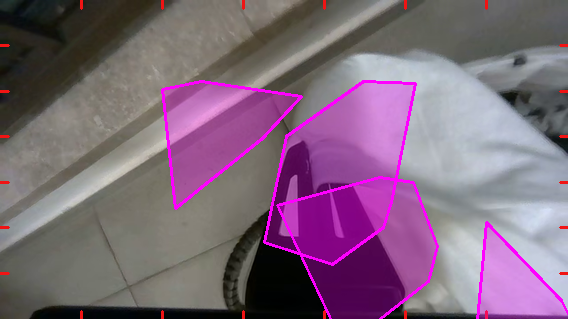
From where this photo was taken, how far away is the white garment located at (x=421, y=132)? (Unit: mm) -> approx. 149 mm
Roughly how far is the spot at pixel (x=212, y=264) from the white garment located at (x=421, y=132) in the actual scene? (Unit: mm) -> approx. 656 mm
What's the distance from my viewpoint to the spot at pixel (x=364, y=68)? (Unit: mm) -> approx. 160 mm
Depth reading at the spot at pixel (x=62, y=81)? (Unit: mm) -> approx. 374 mm
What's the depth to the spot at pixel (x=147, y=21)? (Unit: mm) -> approx. 352 mm
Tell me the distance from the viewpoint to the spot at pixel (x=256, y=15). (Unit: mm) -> approx. 320 mm
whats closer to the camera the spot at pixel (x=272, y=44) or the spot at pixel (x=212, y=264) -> the spot at pixel (x=272, y=44)
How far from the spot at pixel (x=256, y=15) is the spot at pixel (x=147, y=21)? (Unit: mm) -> approx. 143 mm
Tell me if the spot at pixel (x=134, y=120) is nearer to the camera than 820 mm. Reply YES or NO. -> YES
